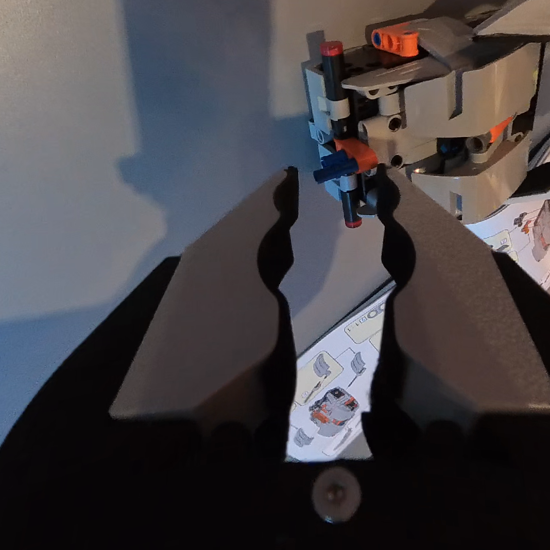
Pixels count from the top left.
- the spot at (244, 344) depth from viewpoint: 7.8 centimetres
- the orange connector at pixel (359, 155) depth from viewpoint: 14.6 centimetres
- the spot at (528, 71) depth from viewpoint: 12.6 centimetres
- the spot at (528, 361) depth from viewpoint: 6.8 centimetres
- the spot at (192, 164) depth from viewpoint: 16.8 centimetres
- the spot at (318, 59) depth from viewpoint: 15.9 centimetres
